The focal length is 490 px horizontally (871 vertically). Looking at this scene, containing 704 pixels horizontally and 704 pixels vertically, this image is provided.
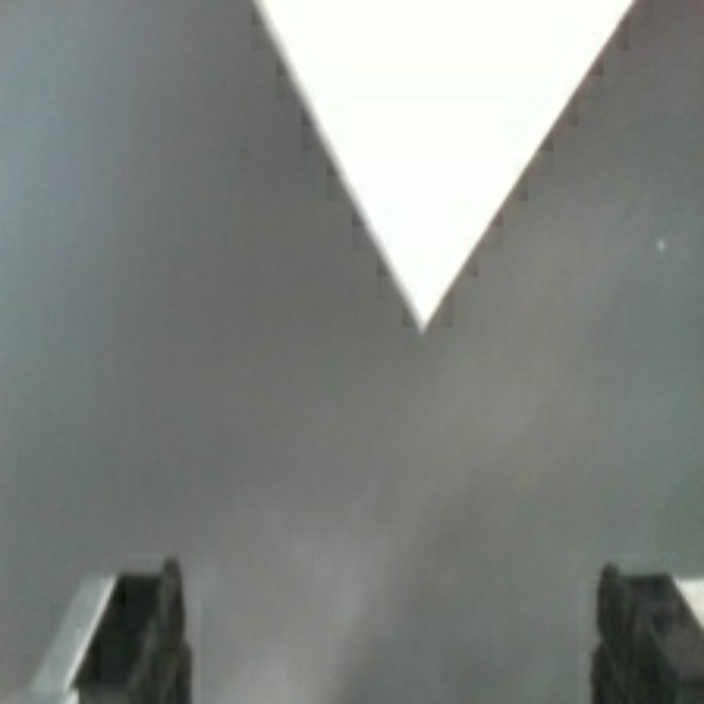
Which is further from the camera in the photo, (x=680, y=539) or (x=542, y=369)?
(x=680, y=539)

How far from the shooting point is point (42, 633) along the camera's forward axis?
0.511 ft

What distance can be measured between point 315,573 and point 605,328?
103 millimetres

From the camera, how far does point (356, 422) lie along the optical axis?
155 millimetres

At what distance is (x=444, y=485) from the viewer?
0.536 ft

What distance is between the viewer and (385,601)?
170 mm

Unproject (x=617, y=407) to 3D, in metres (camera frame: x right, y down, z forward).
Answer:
(0.087, 0.011, 0.166)

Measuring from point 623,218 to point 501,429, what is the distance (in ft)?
0.169

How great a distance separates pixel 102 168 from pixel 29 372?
4.0 cm

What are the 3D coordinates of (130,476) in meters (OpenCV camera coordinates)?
(-0.068, 0.022, 0.149)

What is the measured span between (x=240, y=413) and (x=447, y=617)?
0.083m

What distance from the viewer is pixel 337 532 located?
16.2 centimetres

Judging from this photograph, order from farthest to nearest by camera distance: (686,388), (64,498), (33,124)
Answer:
(686,388)
(64,498)
(33,124)

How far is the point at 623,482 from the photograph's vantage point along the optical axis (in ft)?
0.566

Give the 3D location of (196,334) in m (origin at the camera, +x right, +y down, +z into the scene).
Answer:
(-0.046, -0.002, 0.142)

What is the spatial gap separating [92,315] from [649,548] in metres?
0.189

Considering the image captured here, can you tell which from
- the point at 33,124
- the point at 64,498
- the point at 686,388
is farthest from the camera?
the point at 686,388

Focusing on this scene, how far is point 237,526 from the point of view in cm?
15.7

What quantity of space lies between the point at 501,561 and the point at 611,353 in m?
0.053

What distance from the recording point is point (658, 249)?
156 millimetres

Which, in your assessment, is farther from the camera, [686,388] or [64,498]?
[686,388]

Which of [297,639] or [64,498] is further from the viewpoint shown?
[297,639]

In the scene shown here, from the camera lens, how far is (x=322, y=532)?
6.35 inches
